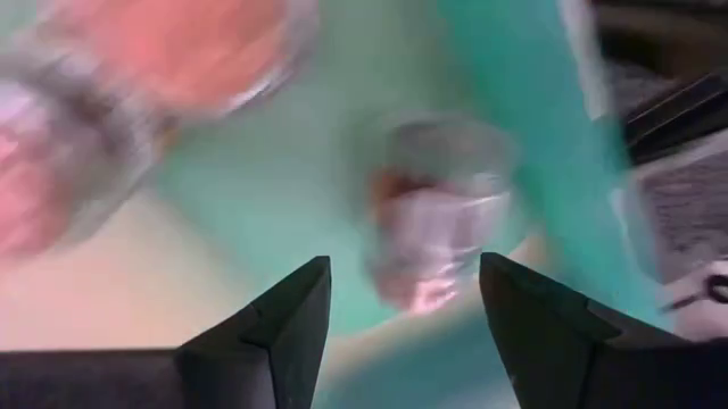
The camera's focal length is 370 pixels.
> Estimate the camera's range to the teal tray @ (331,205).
13.8 centimetres
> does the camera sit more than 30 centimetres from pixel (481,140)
no
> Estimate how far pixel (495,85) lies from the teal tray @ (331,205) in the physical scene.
6.9 centimetres
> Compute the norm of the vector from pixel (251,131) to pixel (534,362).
10.1 centimetres
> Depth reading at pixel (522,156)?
13.0 centimetres
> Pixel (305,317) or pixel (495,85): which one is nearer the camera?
pixel (305,317)
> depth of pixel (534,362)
7.5 centimetres
